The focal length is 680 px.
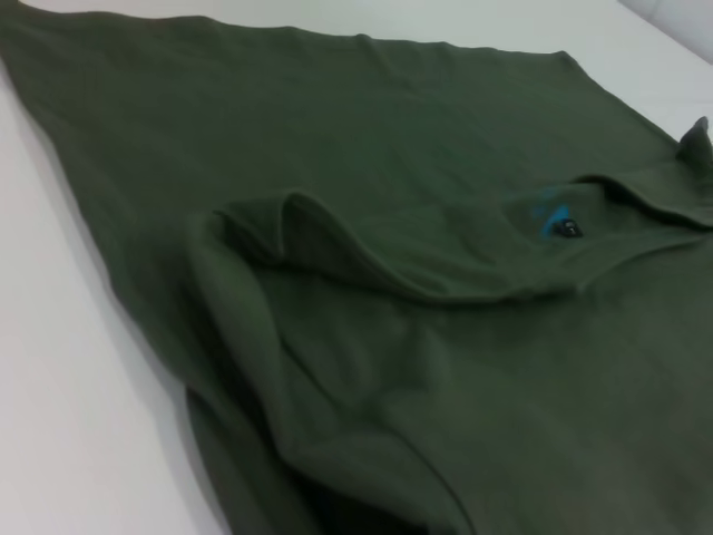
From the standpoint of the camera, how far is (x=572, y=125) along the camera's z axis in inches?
20.35

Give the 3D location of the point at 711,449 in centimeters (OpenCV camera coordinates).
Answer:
(15.4, 7.6, 29.1)

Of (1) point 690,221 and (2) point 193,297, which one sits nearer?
(2) point 193,297

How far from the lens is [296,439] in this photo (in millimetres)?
226

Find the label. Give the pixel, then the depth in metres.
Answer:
[556, 219], 0.400 metres

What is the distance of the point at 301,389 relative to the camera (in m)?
0.242

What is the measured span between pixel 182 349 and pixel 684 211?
0.351 m

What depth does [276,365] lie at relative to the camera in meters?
0.244

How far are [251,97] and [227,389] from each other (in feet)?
0.694

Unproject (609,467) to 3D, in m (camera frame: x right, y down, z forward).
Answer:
(0.100, 0.075, 0.263)

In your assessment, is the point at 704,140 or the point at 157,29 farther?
the point at 704,140

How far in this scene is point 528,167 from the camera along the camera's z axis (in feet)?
1.451

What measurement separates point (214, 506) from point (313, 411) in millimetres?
47

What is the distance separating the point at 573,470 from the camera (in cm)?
25.5

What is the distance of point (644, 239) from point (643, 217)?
0.073ft

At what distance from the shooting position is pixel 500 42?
0.609 m

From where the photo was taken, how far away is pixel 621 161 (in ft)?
1.630
